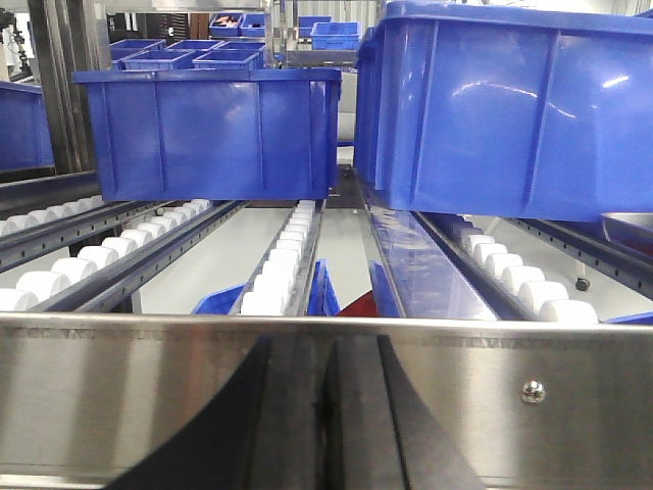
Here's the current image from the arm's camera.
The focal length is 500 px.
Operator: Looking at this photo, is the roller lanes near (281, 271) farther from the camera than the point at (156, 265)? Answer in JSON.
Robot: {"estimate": false}
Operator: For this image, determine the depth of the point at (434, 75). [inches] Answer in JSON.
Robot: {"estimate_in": 16.8}
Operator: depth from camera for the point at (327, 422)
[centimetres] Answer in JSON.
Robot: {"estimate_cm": 8.7}
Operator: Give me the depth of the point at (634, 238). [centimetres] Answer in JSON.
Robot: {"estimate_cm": 42.1}
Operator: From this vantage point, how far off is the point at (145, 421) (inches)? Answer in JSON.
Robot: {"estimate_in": 7.6}
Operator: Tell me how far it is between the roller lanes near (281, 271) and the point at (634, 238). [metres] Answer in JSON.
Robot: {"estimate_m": 0.298}
